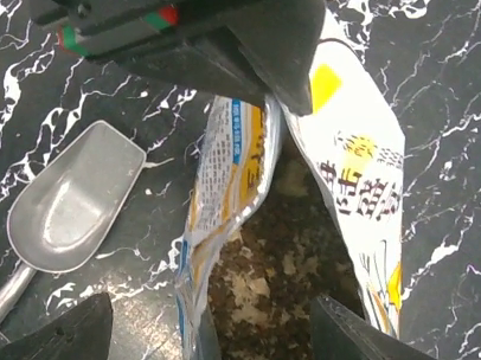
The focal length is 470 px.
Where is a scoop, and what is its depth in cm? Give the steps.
Position in the image: (64, 212)
Endpoints: (8, 215), (77, 266)
Apparent size = √((77 - 8)² + (266 - 215)²) = 86 px
Actual size ≈ 7.3 cm
Depth = focal length × actual size / apparent size = 470 × 7.3 / 86 = 39.9 cm
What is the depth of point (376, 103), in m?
0.22
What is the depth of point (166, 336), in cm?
44.8
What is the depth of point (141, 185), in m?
0.44
